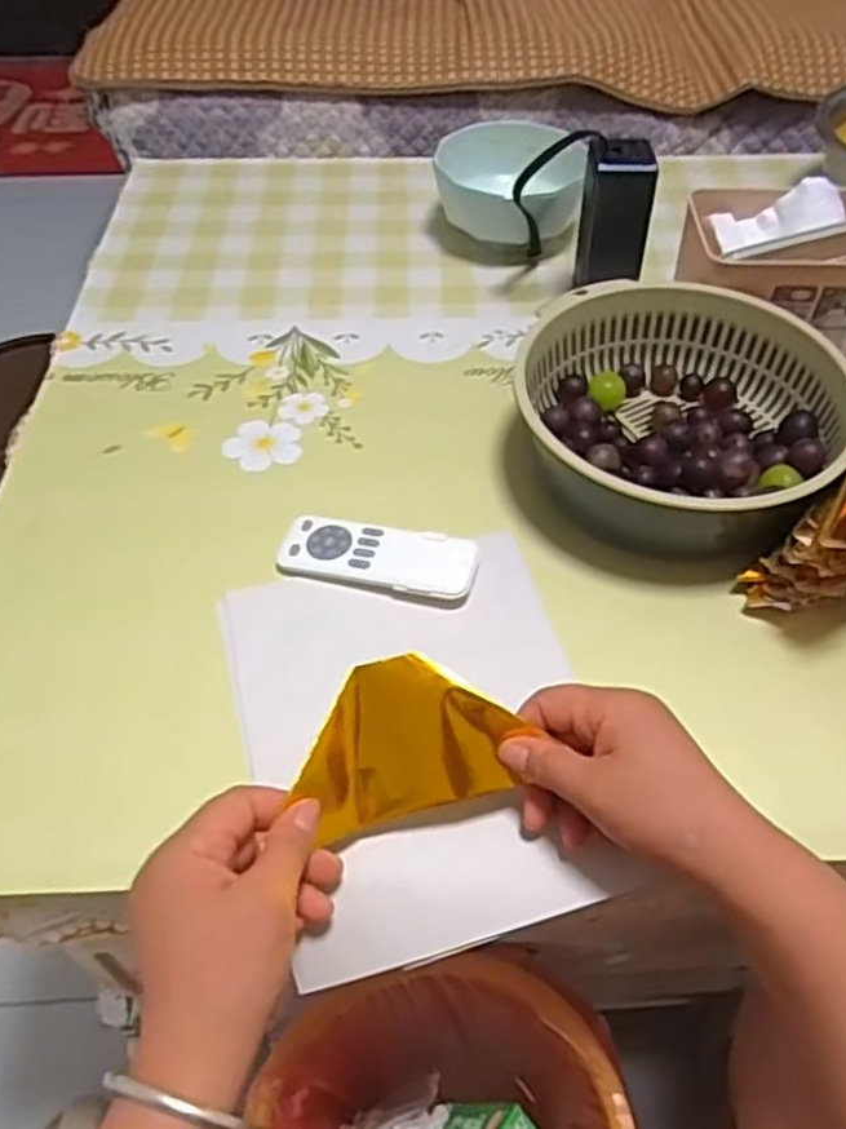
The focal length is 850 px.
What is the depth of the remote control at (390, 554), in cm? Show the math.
Opposite edges: (283, 537), (476, 574)
True size across the view ≈ 12.6 cm
Size in pixels = √((476 - 283)² + (574 - 537)²) = 197 px
Depth = focal length · true size / size in pixels = 850 · 12.6 / 197 = 54.4 cm
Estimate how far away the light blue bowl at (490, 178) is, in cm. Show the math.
Opposite edges: (433, 173), (586, 173)
True size across the view ≈ 14.1 cm
Size in pixels = 586 - 433 = 153 px
Depth = focal length · true size / size in pixels = 850 · 14.1 / 153 = 78.3 cm
